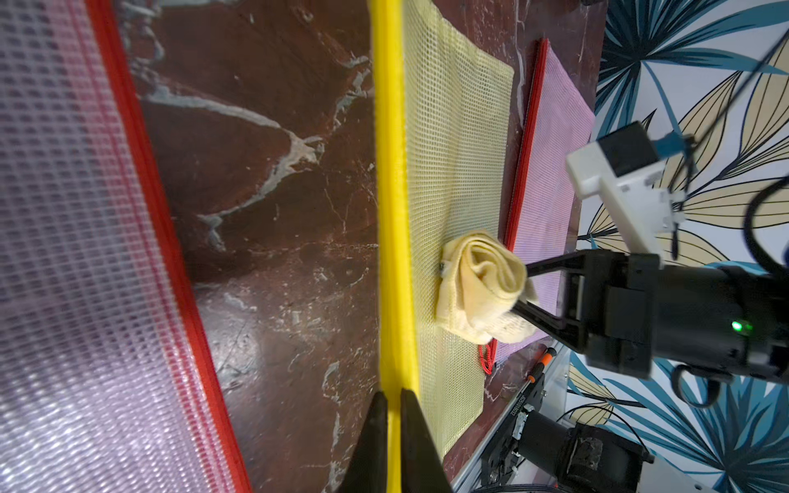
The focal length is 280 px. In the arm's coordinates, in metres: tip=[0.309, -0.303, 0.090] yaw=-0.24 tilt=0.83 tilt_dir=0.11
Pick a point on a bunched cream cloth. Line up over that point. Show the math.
Bunched cream cloth: pixel (481, 286)
Spot straight below the gripper: (296, 328)
Gap right in the picture ≈ 0.111 m
Gap up in the picture ≈ 0.004 m
Picture right, in the arm's axes = (cos(yaw), sin(yaw)) = (cos(-0.24), sin(-0.24)) = (0.971, -0.238)
Picture up, in the arm's axes = (-sin(yaw), cos(yaw)) = (0.238, 0.971)
Move = gap right * picture right + gap up * picture up = 0.111 * (0.971, -0.238) + 0.004 * (0.238, 0.971) = (0.109, -0.023) m
Goal = tip + move = (0.309, -0.303) + (0.109, -0.023) = (0.418, -0.326) m
Length of the move = sqrt(0.109^2 + (-0.023)^2) = 0.111 m
Lined up already (within 0.02 m)? 0.111 >= 0.02, so no
